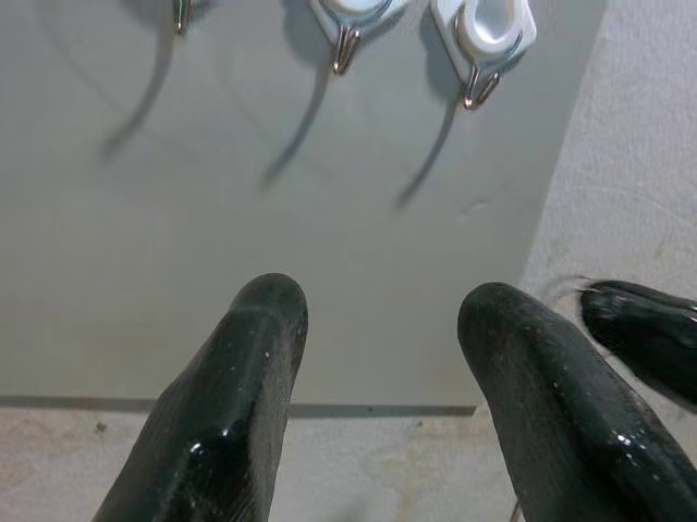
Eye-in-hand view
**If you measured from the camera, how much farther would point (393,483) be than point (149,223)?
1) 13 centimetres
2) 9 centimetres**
2

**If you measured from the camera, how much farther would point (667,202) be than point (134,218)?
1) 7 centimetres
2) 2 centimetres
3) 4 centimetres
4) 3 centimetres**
1

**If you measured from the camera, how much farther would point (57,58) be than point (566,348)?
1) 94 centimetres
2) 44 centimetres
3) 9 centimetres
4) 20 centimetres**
3

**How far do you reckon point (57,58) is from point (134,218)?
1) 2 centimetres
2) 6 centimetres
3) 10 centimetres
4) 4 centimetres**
2

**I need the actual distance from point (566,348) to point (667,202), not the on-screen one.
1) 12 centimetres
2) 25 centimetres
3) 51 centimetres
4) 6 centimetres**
2

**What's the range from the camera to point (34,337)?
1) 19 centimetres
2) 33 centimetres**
1

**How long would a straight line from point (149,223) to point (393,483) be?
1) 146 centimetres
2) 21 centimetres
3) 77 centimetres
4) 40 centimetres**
2

